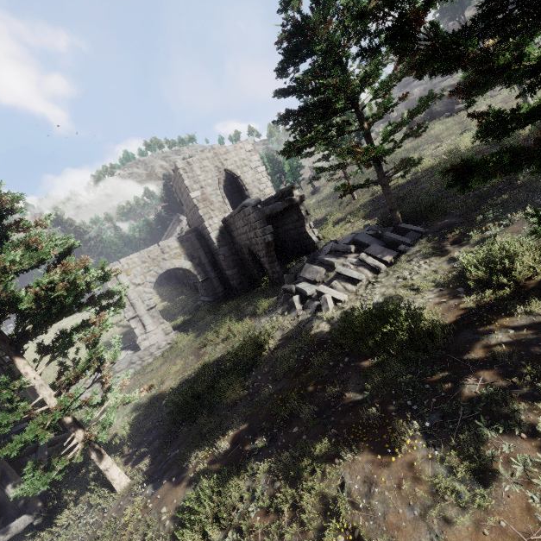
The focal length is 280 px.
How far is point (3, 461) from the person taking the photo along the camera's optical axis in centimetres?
859

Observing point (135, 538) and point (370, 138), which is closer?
point (135, 538)

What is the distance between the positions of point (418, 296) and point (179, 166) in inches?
643

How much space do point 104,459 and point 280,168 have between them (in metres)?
64.5

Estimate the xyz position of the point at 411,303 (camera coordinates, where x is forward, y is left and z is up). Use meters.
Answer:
(7.36, -3.72, -0.86)

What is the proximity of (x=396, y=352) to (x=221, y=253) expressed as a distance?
48.1 feet

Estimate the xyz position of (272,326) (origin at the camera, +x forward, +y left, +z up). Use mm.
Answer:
(11325, -62, -2289)

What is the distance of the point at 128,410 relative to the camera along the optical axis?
13.2m

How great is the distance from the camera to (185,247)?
67.8ft

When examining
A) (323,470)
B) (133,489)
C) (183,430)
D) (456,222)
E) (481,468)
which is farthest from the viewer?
(456,222)

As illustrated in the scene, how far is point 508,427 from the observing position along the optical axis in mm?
3883

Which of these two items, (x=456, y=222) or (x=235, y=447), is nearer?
(x=235, y=447)

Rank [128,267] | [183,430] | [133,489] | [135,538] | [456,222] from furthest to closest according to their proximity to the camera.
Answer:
[128,267] > [456,222] > [183,430] > [133,489] > [135,538]

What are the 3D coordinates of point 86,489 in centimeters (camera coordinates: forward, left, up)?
(948, 631, -751)

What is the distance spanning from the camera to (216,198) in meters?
19.1

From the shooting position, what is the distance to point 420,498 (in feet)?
12.0

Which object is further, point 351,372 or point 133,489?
point 133,489

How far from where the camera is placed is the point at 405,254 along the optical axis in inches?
393

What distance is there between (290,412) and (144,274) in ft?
53.0

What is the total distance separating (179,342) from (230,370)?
7.21 m

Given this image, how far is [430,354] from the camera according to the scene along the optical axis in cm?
564

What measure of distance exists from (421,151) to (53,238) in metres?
25.7

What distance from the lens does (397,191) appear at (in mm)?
18123
